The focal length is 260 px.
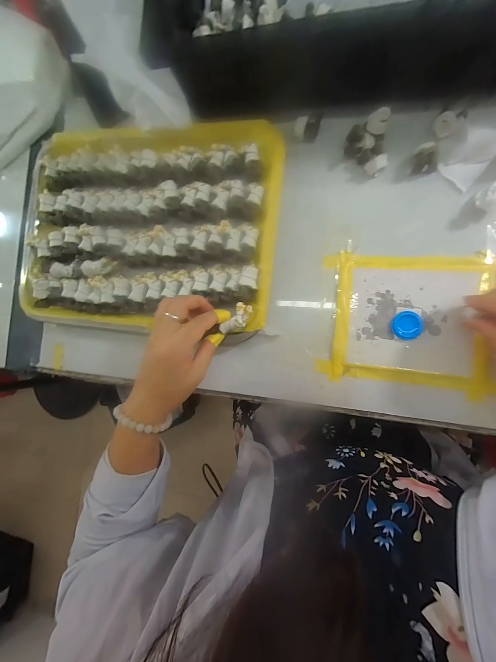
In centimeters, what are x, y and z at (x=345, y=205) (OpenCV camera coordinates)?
(11.2, -14.3, 29.2)

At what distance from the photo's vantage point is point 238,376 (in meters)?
0.31

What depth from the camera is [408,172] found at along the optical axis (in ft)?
0.92

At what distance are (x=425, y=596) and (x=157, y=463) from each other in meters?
0.25

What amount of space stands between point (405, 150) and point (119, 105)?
35.9cm

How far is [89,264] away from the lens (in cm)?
33.0

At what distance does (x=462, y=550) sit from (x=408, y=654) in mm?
80

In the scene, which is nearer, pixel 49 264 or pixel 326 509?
pixel 326 509

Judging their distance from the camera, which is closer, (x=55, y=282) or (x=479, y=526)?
(x=479, y=526)

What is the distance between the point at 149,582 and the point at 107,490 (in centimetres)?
8.9

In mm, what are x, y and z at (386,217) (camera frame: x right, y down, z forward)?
(155, -126, 286)

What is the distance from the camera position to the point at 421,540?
0.20 metres

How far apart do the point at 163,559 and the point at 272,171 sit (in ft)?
1.38

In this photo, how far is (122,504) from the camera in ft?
0.85

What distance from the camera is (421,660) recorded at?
146mm

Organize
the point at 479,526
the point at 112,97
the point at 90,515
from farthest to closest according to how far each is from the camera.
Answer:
the point at 112,97
the point at 90,515
the point at 479,526

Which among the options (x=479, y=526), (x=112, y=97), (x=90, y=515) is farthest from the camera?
(x=112, y=97)

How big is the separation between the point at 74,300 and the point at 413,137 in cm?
44.5

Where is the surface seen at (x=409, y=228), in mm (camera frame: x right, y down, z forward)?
(177, -112, 281)

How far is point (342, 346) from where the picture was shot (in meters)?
0.28

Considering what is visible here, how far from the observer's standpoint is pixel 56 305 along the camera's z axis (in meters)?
0.35

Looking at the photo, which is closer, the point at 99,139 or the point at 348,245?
the point at 348,245

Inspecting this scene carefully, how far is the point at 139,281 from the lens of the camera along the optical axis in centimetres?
32.9
